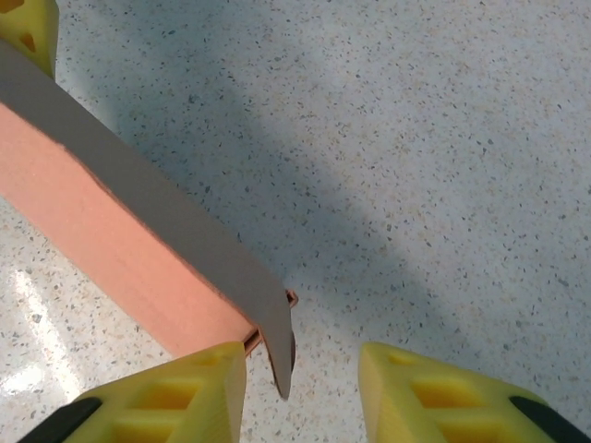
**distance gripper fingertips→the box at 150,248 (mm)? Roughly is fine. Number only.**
56

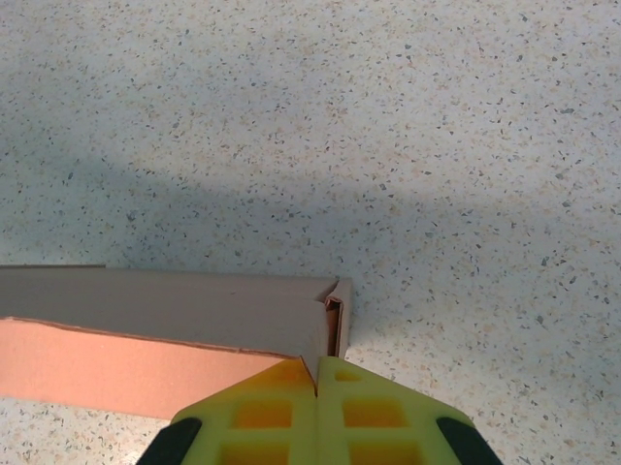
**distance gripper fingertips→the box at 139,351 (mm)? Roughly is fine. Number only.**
50

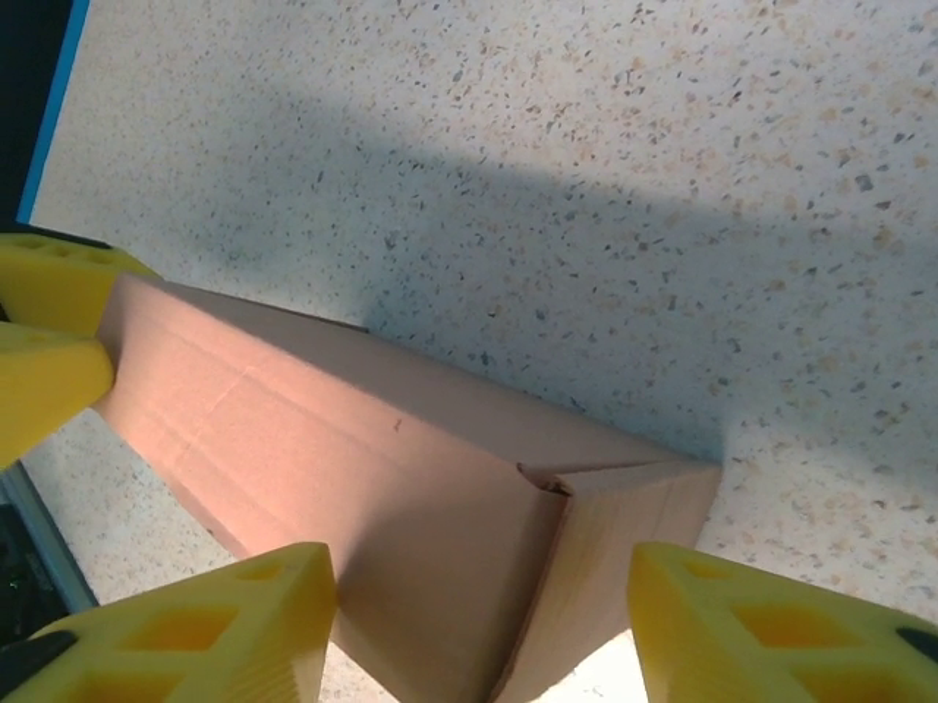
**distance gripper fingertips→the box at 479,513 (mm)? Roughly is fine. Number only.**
17

